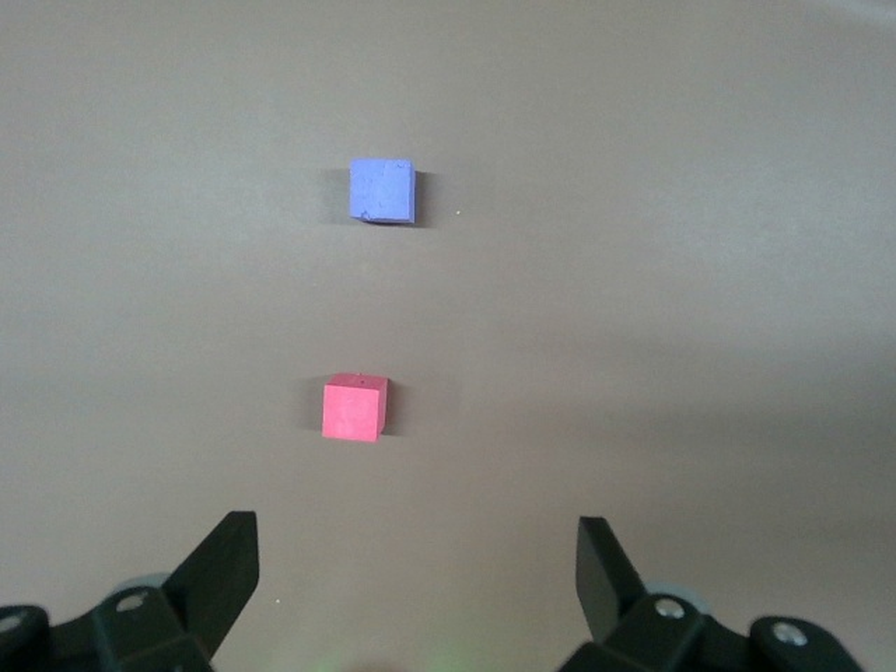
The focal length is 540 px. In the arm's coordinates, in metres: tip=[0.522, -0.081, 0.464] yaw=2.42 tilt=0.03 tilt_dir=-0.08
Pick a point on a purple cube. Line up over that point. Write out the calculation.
Purple cube: pixel (381, 199)
Where the gripper would land: (454, 352)
Offset right in the picture ≈ -0.069 m
Offset up in the picture ≈ 0.166 m
Picture right, in the arm's axes = (cos(yaw), sin(yaw)) = (cos(2.42), sin(2.42)) = (-0.751, 0.661)
Picture up, in the arm's axes = (-sin(yaw), cos(yaw)) = (-0.661, -0.751)
Move = offset right · picture right + offset up · picture up = -0.069 · (-0.751, 0.661) + 0.166 · (-0.661, -0.751) = (-0.058, -0.170) m
Goal = tip + move = (0.522, -0.081) + (-0.058, -0.170) = (0.464, -0.251) m
Length of the move = √((-0.058)² + (-0.170)²) = 0.180 m
Lined up to begin with (within 0.02 m)? 0.180 ≥ 0.02, so no
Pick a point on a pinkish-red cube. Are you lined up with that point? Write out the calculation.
Pinkish-red cube: pixel (353, 395)
Where the gripper would land: (454, 352)
Offset right in the picture ≈ -0.107 m
Offset up in the picture ≈ -0.037 m
Picture right, in the arm's axes = (cos(yaw), sin(yaw)) = (cos(2.42), sin(2.42)) = (-0.751, 0.661)
Picture up, in the arm's axes = (-sin(yaw), cos(yaw)) = (-0.661, -0.751)
Move = offset right · picture right + offset up · picture up = -0.107 · (-0.751, 0.661) + (-0.037) · (-0.661, -0.751) = (0.105, -0.043) m
Goal = tip + move = (0.522, -0.081) + (0.105, -0.043) = (0.627, -0.124) m
Length of the move = √(0.105² + (-0.043)²) = 0.113 m
Lined up (within 0.02 m)? 0.113 ≥ 0.02, so no
